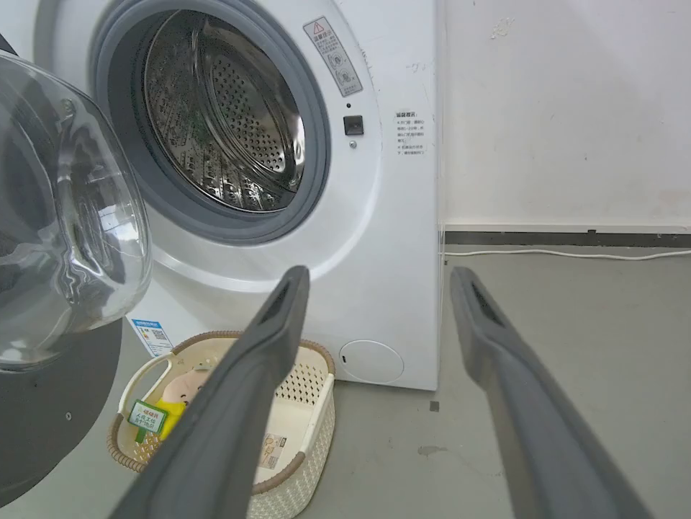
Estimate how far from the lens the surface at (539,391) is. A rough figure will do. Looks like 7 cm.
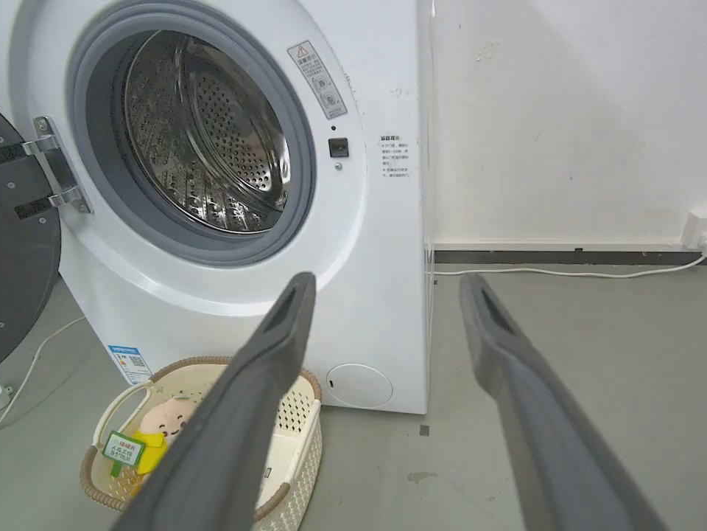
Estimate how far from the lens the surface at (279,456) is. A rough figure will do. Looks like 62 cm.
